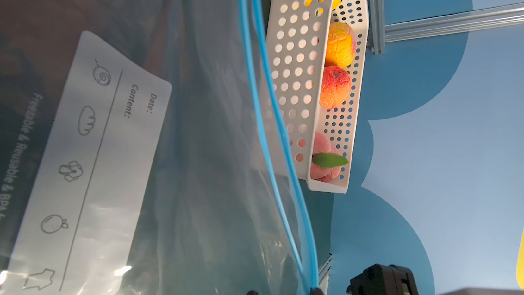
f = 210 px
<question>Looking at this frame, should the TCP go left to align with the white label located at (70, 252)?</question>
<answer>yes</answer>
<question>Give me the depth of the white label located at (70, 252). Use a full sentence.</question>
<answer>The white label located at (70, 252) appears at a camera distance of 111 mm.</answer>
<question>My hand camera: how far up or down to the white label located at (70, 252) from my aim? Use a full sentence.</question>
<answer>The TCP, moving up or down in the tool frame to center on the white label located at (70, 252), needs to go 3 mm up.</answer>
